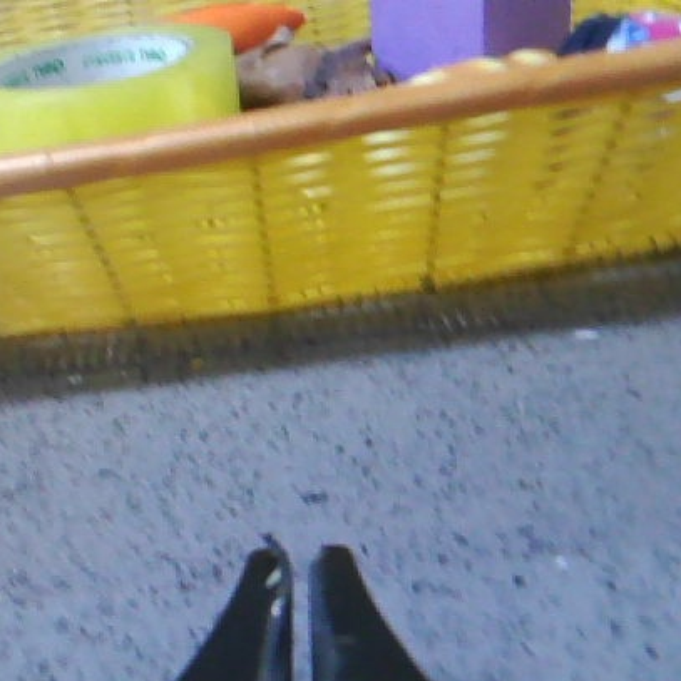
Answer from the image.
If you reflected this image in a mirror held along its side edge, would the reflection show the purple block located at (x=420, y=34) to the left or right of the tape?
Answer:
Left.
If a vertical line swept across the image from left to right, which would it hit last: the tape or the purple block located at (x=420, y=34)?
Answer:
The purple block.
